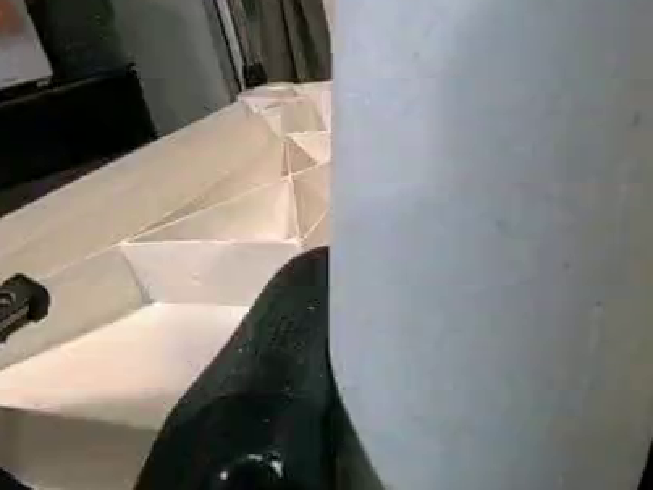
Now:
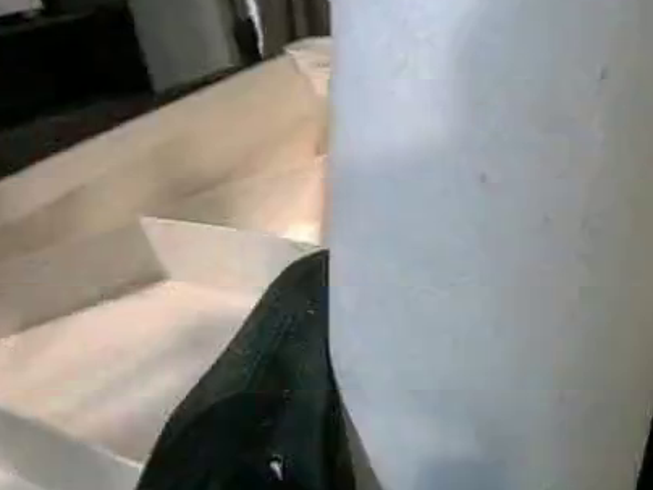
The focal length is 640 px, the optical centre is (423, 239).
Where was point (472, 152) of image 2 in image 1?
moved
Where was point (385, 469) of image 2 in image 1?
moved
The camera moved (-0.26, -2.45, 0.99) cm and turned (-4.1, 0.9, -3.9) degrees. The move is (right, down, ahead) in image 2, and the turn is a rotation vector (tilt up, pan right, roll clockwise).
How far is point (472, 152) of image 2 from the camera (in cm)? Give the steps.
In image 1: it moved, so can't triangulate
Estimated depth ≈ 6.1 cm
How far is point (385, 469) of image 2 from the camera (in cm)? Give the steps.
In image 1: it moved, so can't triangulate
Estimated depth ≈ 7.3 cm
